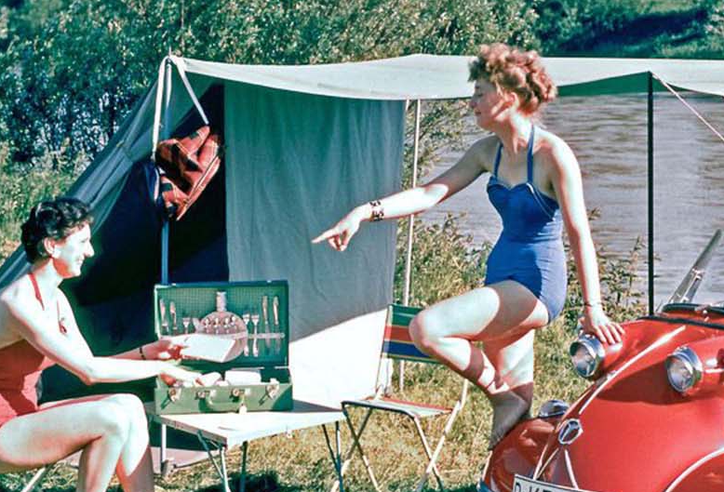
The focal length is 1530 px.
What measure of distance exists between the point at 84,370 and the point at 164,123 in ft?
5.87

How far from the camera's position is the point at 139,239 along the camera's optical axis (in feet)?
23.1

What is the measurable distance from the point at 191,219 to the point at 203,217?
0.05m

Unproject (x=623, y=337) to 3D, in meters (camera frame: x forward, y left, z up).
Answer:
(4.97, -0.85, -0.30)

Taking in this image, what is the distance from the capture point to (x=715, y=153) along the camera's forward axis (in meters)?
24.8

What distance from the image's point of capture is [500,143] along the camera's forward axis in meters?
5.14

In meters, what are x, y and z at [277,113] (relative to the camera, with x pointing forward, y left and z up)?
(6.90, 0.38, 0.59)

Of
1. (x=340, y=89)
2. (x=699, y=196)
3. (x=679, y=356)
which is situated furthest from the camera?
(x=699, y=196)

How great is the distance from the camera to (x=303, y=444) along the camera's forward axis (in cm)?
684

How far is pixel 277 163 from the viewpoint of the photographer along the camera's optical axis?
6.93m

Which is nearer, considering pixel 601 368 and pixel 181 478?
pixel 601 368

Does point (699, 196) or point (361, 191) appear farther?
point (699, 196)

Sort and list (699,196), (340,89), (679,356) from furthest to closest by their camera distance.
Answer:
(699,196) → (340,89) → (679,356)

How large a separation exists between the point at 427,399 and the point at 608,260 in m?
4.05

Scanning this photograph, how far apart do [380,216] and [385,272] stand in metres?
2.15

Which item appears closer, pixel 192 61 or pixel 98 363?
pixel 98 363

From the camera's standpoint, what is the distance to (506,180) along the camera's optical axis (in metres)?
5.02

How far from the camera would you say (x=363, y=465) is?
645cm

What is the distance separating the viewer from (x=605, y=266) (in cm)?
1076

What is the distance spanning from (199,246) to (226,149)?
553 millimetres

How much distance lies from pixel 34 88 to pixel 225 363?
37.3 ft

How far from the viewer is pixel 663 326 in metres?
5.00

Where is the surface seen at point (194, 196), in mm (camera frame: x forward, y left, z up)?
(6064, 649, 194)
